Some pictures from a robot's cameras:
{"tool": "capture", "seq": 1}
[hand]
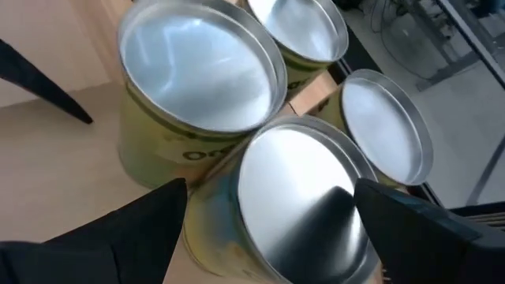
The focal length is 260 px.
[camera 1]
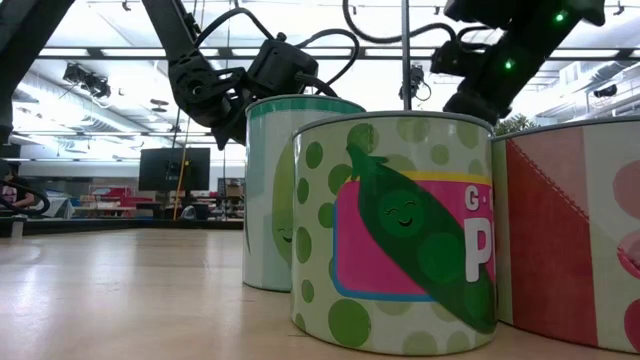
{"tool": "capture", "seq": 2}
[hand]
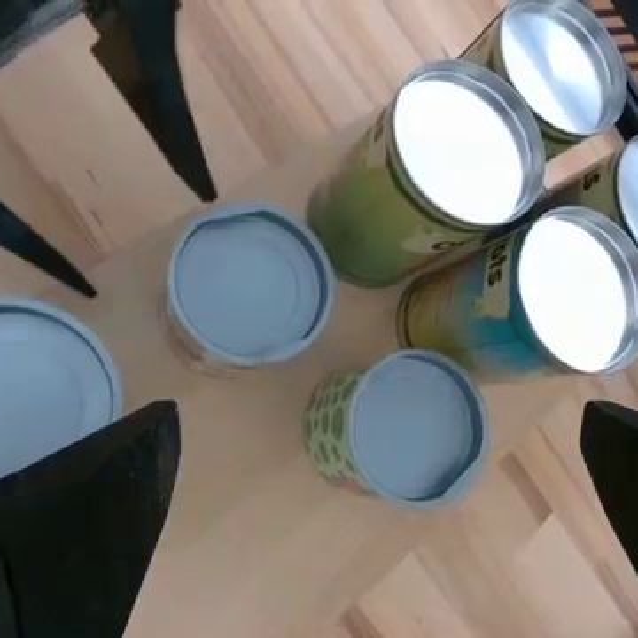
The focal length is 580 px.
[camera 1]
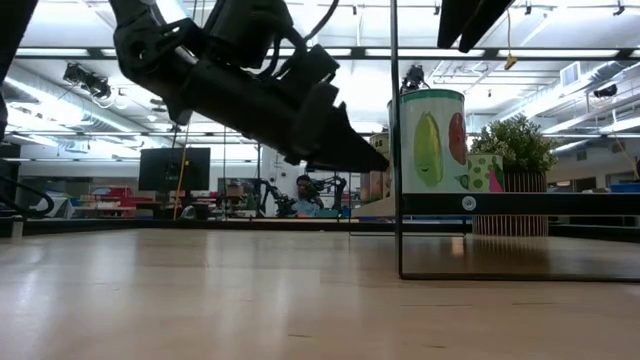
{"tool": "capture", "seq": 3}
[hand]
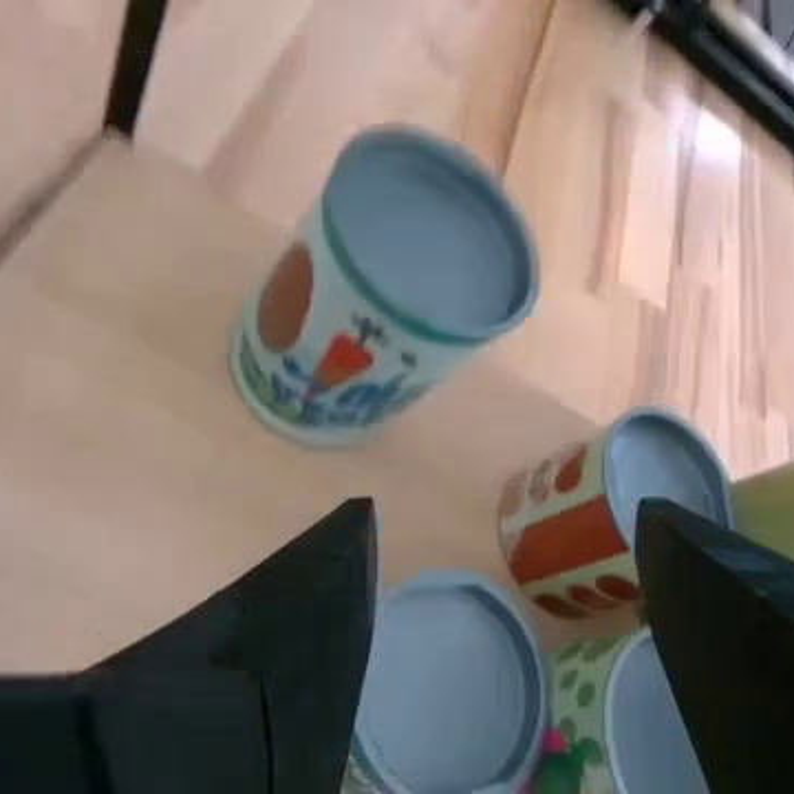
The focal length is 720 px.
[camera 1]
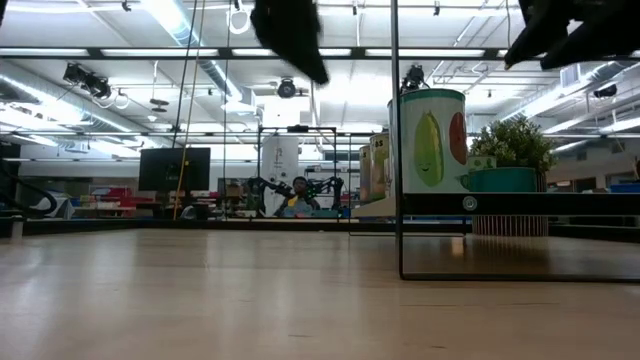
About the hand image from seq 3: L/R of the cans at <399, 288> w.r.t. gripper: Left
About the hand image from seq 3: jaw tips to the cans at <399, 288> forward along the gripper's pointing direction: 8.4 cm
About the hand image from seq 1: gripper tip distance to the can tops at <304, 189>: 1.6 cm
